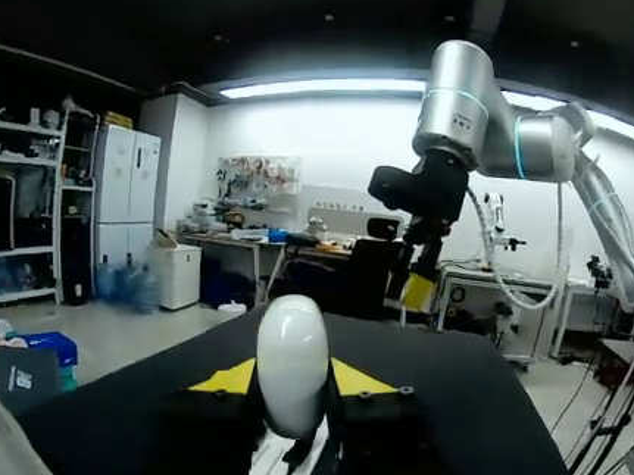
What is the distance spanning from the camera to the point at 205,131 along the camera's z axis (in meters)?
3.959

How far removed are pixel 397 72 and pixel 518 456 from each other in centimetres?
315.1

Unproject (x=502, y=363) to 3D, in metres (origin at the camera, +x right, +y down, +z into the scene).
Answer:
(0.437, 0.289, 0.586)

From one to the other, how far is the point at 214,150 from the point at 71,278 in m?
2.456

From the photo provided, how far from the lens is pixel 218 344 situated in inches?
23.24

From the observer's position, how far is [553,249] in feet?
8.519

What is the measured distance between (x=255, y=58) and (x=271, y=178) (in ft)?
5.111

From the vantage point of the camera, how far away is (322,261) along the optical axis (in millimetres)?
3038

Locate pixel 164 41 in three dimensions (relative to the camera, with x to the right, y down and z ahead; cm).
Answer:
(-201.1, -267.5, 320.5)

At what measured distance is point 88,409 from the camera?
0.286 meters

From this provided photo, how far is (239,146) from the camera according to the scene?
149.12 inches

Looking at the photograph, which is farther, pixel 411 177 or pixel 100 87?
pixel 100 87

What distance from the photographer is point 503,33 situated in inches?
92.06

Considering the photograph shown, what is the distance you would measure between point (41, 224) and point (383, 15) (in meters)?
4.053

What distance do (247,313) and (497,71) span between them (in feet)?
10.645

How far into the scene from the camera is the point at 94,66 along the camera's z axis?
2.556 meters

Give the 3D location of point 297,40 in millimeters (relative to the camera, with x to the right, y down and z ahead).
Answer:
(-191, -2323, 3120)

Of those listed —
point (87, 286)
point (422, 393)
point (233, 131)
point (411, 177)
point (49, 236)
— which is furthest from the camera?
point (233, 131)

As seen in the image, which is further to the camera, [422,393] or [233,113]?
[233,113]

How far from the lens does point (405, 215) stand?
3.176 m

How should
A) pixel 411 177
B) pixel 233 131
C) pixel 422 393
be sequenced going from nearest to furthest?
pixel 411 177
pixel 422 393
pixel 233 131

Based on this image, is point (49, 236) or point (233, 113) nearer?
point (49, 236)

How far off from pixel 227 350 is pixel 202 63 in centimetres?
413.9
